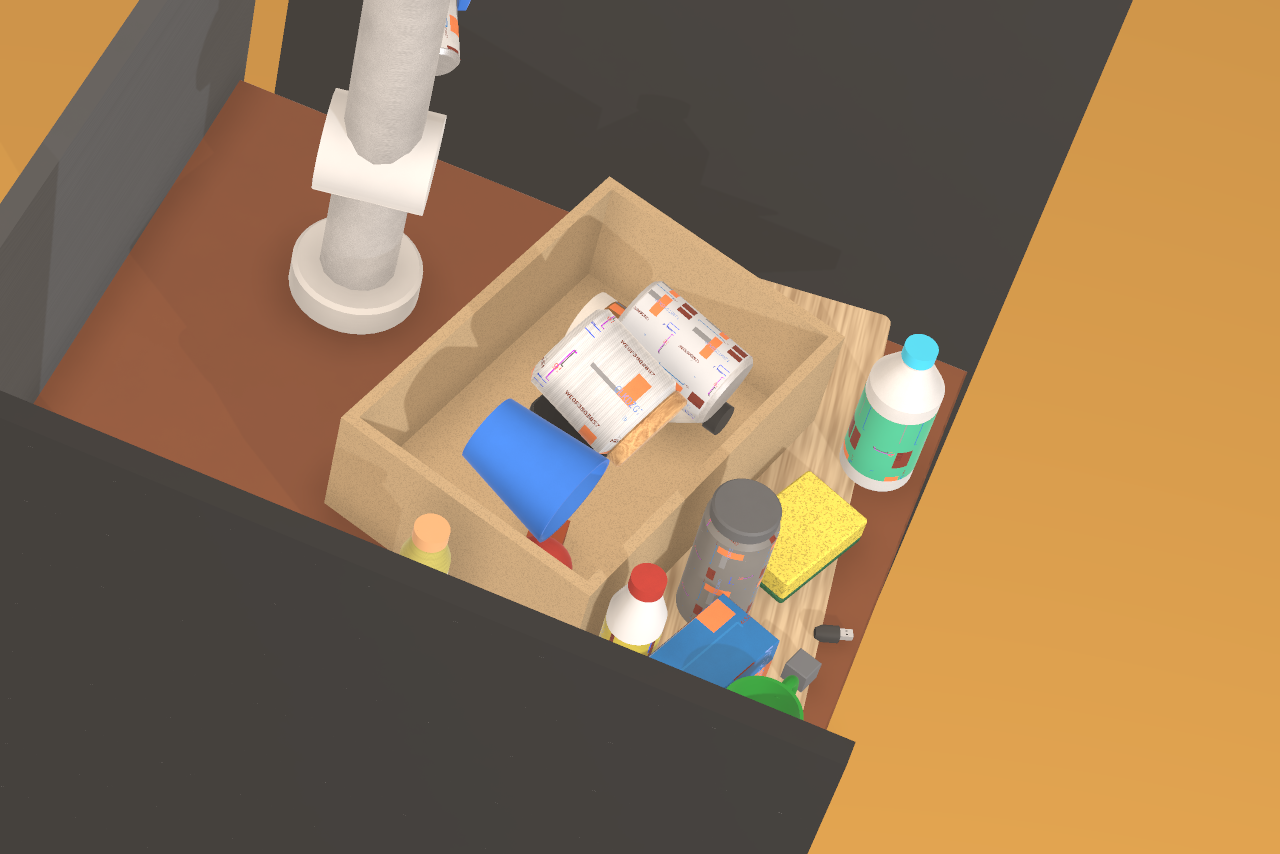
As far as I can tell, the cup at pixel x=534, y=466 is 2.81 meters from the camera.
Measured from the camera, the sponge at pixel x=809, y=535 is 2.95 meters away.
In this image, the depth of the cube at pixel x=802, y=668 is roughly 2.88 meters.
